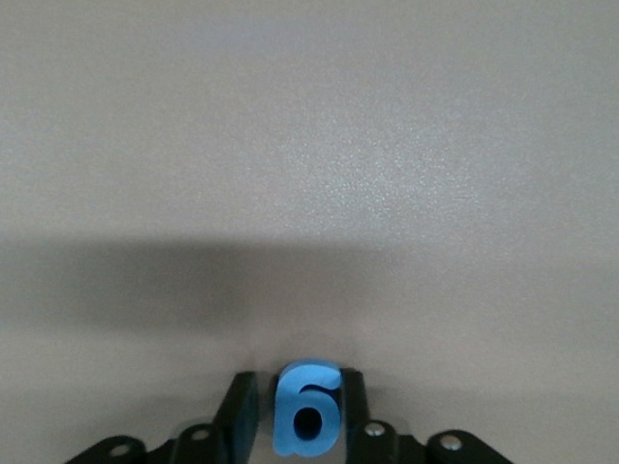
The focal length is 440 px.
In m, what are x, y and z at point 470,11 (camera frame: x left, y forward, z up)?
(-0.057, 0.152, 0.078)

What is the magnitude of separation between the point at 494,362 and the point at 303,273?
77mm

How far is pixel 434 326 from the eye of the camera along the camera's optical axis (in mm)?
155

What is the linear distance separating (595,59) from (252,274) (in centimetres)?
14.6

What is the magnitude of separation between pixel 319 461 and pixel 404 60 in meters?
0.146

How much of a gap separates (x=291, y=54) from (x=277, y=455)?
142 mm

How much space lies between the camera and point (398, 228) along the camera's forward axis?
15.4 centimetres

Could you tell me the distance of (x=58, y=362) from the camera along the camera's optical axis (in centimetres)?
15.2

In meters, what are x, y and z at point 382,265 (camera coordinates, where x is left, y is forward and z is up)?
(-0.026, 0.154, -0.012)

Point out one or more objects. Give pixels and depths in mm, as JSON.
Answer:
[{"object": "blue letter", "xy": [306, 409], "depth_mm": 152}]

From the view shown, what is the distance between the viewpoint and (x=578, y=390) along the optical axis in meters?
0.157

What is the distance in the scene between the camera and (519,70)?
15.3 cm

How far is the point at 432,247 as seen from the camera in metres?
0.154

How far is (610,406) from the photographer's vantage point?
15.7cm

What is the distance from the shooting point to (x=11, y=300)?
0.152 m
